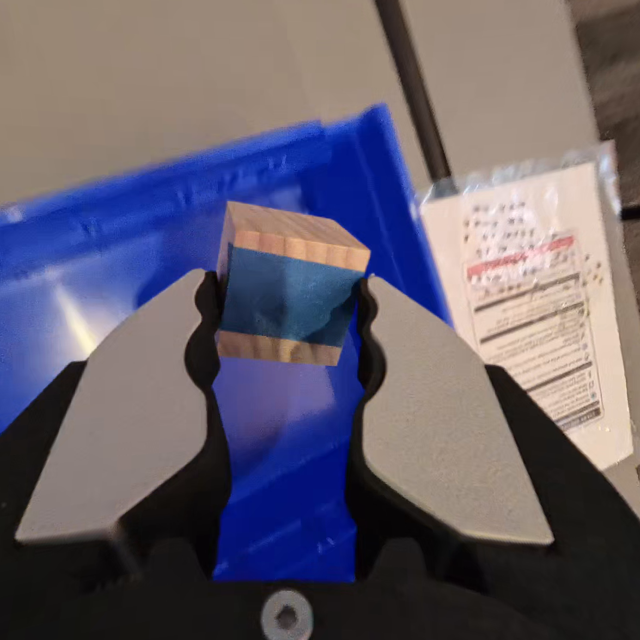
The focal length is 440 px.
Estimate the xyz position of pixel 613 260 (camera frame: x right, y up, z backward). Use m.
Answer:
(0.264, 0.055, -0.422)

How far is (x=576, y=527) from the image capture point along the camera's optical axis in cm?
6.6

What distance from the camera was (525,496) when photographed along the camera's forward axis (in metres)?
0.069

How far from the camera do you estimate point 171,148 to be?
0.858ft

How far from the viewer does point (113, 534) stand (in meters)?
0.059

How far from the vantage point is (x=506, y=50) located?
35.5cm

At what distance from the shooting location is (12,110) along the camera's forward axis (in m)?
0.228

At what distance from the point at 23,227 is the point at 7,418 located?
0.132 m

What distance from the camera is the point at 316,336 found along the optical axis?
0.436 ft

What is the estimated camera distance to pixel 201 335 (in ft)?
0.320

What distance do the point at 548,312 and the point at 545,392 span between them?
0.228 feet

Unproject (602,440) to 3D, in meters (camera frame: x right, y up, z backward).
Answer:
(0.259, -0.112, -0.431)

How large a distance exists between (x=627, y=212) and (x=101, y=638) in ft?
3.588

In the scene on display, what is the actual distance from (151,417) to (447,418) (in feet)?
0.174
